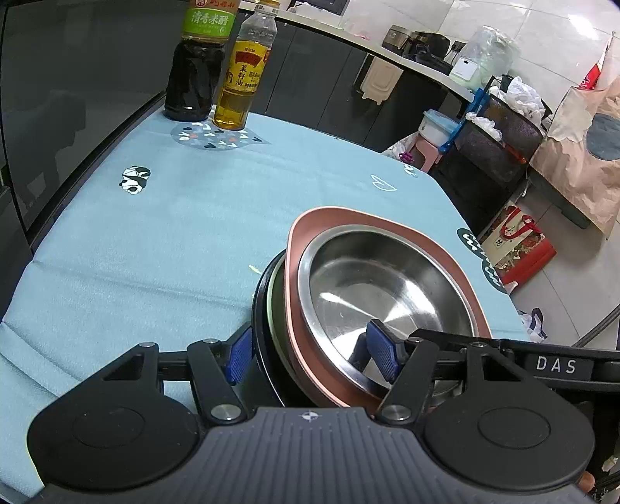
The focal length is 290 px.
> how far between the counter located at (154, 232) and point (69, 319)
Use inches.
4.3 inches
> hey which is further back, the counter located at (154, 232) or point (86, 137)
Point (86, 137)
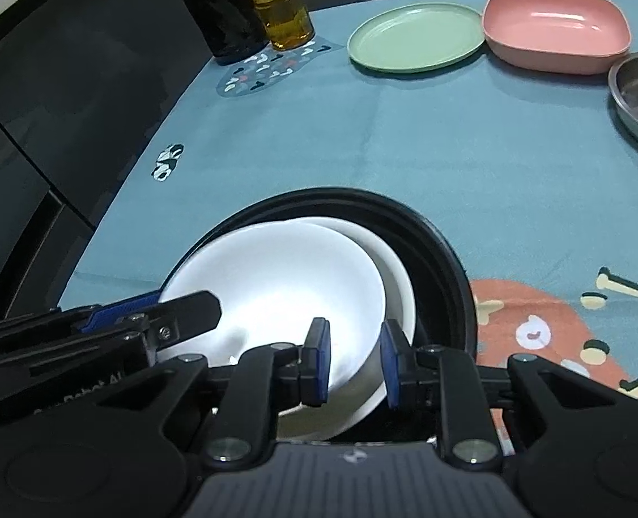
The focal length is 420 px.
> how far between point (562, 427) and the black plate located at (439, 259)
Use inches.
4.7 inches
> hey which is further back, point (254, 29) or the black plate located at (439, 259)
Point (254, 29)
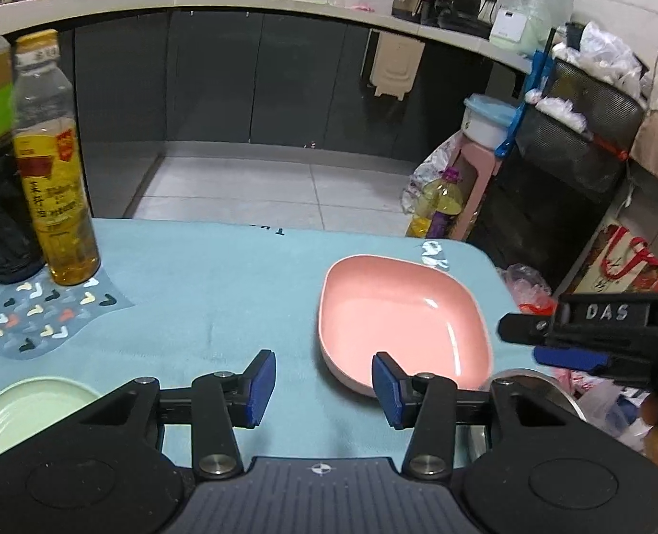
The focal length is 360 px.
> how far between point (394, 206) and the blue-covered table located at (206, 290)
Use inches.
51.9 inches
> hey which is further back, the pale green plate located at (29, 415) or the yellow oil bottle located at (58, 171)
The yellow oil bottle
